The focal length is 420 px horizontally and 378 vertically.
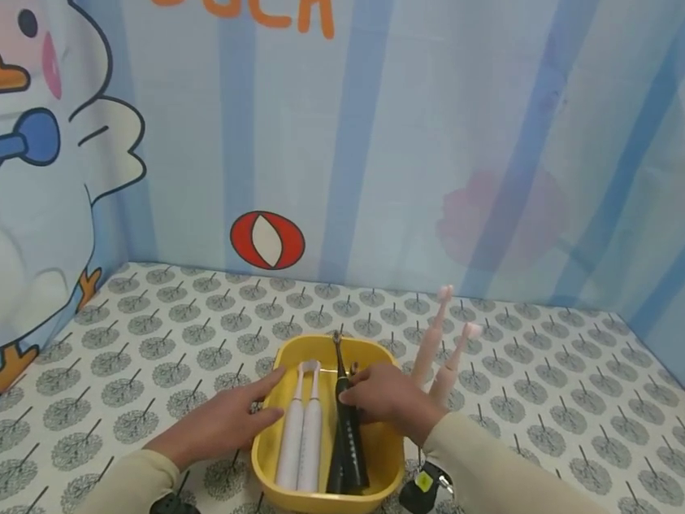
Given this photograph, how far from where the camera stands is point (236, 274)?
0.83 metres

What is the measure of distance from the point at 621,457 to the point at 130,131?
89.4cm

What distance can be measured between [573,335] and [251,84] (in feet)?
2.44

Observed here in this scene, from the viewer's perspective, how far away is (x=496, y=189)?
71.6 cm

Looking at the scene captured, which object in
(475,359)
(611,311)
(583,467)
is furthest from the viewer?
(611,311)

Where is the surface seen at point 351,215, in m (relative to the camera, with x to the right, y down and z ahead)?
(0.016, -0.083, 0.750)

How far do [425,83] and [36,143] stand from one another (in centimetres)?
51.8

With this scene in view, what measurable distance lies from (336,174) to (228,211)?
21.6 cm

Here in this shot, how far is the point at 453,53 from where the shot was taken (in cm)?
60.2

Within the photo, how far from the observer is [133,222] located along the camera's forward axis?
0.78 metres

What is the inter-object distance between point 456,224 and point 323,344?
34.3 centimetres

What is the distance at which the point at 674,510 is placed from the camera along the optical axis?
1.650ft

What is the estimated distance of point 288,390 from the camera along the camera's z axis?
0.59 m

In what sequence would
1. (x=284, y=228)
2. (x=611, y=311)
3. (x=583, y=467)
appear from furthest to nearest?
(x=611, y=311) > (x=284, y=228) > (x=583, y=467)

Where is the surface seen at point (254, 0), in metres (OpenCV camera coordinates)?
(-0.119, -0.382, 0.565)

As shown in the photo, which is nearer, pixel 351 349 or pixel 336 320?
pixel 351 349

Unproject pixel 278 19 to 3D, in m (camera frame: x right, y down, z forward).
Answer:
(-0.088, -0.359, 0.574)

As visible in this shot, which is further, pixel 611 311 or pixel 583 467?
pixel 611 311

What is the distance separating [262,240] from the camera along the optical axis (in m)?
0.79

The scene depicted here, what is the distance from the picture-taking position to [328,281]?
83.3 cm

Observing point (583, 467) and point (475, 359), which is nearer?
point (583, 467)

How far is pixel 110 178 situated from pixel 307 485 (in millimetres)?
600

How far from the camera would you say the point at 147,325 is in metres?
0.67
